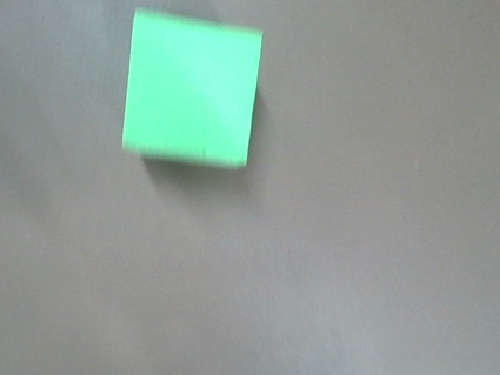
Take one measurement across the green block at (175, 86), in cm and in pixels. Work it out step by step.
Physical span ≈ 5.9 cm
Edges: (128, 81), (254, 97)
Apparent span = sqrt((254 - 128)^2 + (97 - 81)^2) = 127 px
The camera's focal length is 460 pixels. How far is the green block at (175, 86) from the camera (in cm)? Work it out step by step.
Distance = focal length * physical span / apparent span = 460 * 5.9 / 127 = 21.4 cm
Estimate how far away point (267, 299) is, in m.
0.300
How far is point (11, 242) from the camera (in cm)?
27.5
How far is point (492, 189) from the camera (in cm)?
30.7
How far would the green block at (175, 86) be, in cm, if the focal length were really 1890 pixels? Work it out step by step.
Distance = focal length * physical span / apparent span = 1890 * 5.9 / 127 = 87.8 cm
